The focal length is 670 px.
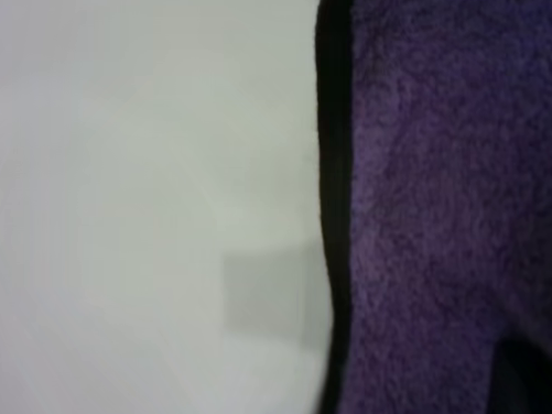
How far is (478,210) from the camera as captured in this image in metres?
0.117

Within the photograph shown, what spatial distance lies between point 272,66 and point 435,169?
71 mm

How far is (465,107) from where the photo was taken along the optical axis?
11.6 centimetres

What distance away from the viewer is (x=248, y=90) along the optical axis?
180mm

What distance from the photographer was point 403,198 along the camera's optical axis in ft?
0.407

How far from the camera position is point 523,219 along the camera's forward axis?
0.114 m

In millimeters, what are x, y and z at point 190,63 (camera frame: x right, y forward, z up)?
(-23, 181, 39)

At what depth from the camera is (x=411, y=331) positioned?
129mm

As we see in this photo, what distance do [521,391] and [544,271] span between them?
0.073 feet

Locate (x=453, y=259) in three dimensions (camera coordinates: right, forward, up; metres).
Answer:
(0.032, 0.121, -0.009)

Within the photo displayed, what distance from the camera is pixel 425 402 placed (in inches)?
5.19

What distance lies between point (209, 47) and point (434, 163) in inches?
3.21

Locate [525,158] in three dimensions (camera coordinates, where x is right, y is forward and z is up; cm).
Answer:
(4.2, 11.3, 0.8)

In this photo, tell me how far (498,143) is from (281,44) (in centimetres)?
7.7

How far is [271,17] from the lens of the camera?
0.173m

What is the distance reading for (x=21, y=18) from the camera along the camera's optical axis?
187mm

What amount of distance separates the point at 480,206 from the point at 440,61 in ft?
0.086

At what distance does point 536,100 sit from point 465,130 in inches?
0.48
